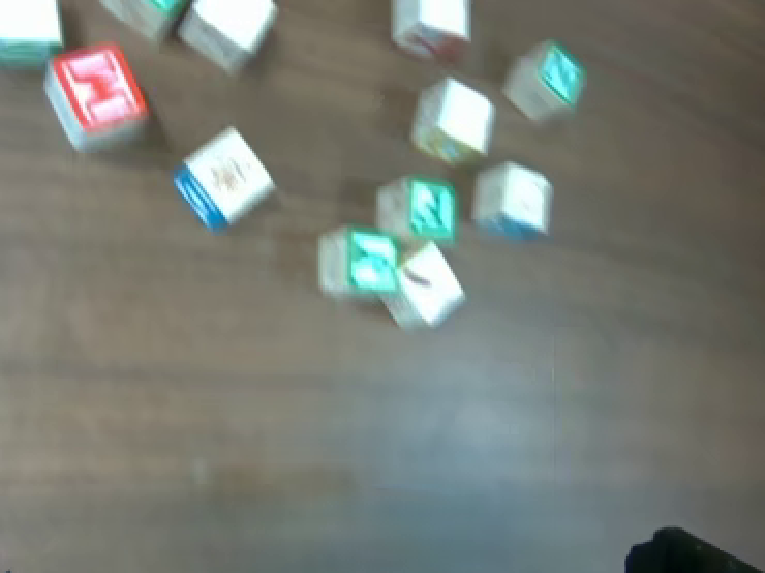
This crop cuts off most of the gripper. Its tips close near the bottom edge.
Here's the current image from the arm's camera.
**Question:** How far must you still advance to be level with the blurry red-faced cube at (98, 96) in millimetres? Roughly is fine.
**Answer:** 223 mm

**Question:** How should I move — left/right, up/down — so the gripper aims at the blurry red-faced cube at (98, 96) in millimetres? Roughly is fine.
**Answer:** left 95 mm, then up 36 mm

